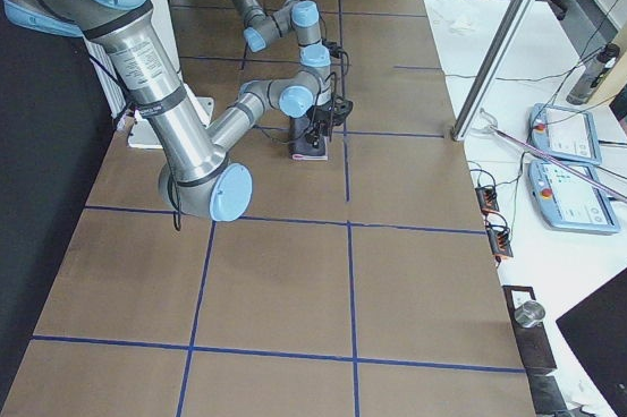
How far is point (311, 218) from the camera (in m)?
1.248
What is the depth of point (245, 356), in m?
1.011
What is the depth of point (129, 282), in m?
1.124
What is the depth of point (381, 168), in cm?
136.5
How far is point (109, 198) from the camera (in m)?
1.285
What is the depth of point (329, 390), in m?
0.964
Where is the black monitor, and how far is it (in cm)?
(600, 329), 87.9 cm
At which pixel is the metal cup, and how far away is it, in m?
(528, 314), 1.078 m
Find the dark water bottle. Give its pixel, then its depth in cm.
(608, 54), 157.0 cm
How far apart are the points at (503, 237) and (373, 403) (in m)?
0.691
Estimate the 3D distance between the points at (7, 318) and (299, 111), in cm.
93.1
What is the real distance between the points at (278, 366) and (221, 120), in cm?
61.2
